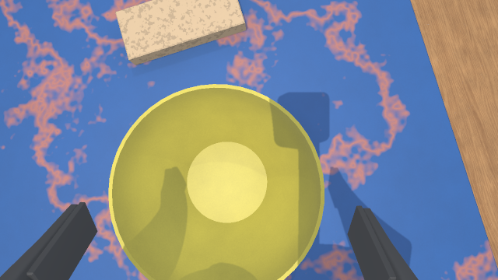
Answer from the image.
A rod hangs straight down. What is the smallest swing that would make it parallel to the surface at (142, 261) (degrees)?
10
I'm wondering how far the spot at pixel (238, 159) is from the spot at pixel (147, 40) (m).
0.111
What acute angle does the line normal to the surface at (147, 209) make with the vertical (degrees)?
63
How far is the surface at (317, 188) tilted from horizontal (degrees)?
78
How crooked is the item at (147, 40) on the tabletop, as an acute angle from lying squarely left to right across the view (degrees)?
17
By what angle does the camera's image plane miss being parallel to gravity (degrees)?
86
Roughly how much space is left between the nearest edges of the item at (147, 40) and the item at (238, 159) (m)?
0.061
